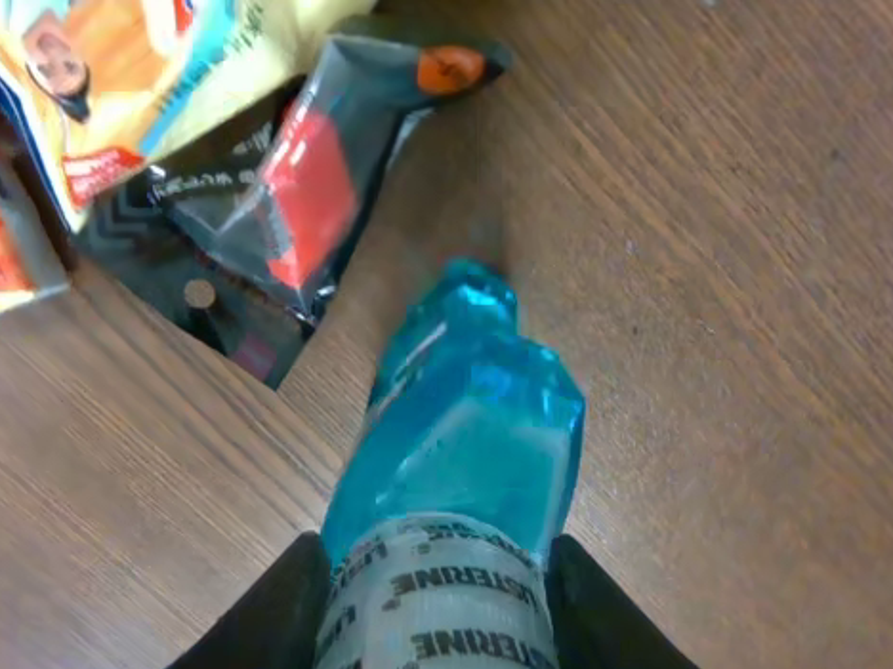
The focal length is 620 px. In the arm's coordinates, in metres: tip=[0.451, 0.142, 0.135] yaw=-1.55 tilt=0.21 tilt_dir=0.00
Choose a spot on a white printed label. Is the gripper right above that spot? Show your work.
White printed label: pixel (441, 614)
Going straight down, the gripper lands at: (430, 567)
Offset right in the image ≈ 0.002 m
Offset up in the image ≈ 0.006 m (measured in the arm's xy plane; from this camera angle, the point appears below the landing spot)
Image right, in the arm's axes = (cos(yaw), sin(yaw)) = (cos(-1.55), sin(-1.55)) = (0.021, -1.000)
Image up, in the arm's axes = (-sin(yaw), cos(yaw)) = (1.000, 0.021)
Move = offset right · image right + offset up · image up = 0.002 · (0.021, -1.000) + 0.006 · (1.000, 0.021) = (0.006, -0.002) m
New position = tip + move = (0.451, 0.142) + (0.006, -0.002) = (0.457, 0.140) m
Distance to move = √(0.006² + (-0.002)²) = 0.006 m
Lined up (within 0.02 m)? 0.006 < 0.02, so yes
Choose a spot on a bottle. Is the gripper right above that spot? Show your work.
Bottle: pixel (466, 429)
Going straight down, the gripper lands at: (430, 567)
Offset right in the image ≈ 0.007 m
Offset up in the image ≈ 0.013 m
Image right, in the arm's axes = (cos(yaw), sin(yaw)) = (cos(-1.55), sin(-1.55)) = (0.021, -1.000)
Image up, in the arm's axes = (-sin(yaw), cos(yaw)) = (1.000, 0.021)
Move = offset right · image right + offset up · image up = 0.007 · (0.021, -1.000) + 0.013 · (1.000, 0.021) = (0.013, -0.007) m
New position = tip + move = (0.451, 0.142) + (0.013, -0.007) = (0.464, 0.135) m
Distance to move = √(0.013² + (-0.007)²) = 0.015 m
Lined up (within 0.02 m)? 0.015 < 0.02, so yes
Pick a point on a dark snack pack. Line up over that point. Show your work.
Dark snack pack: pixel (304, 191)
Going straight down, the gripper lands at: (430, 567)
Offset right in the image ≈ -0.039 m
Offset up in the image ≈ 0.058 m
Image right, in the arm's axes = (cos(yaw), sin(yaw)) = (cos(-1.55), sin(-1.55)) = (0.021, -1.000)
Image up, in the arm's axes = (-sin(yaw), cos(yaw)) = (1.000, 0.021)
Move = offset right · image right + offset up · image up = -0.039 · (0.021, -1.000) + 0.058 · (1.000, 0.021) = (0.057, 0.040) m
New position = tip + move = (0.451, 0.142) + (0.057, 0.040) = (0.508, 0.182) m
Distance to move = √(0.057² + 0.040²) = 0.070 m
Lined up before the move (within 0.02 m)? 0.070 ≥ 0.02, so no
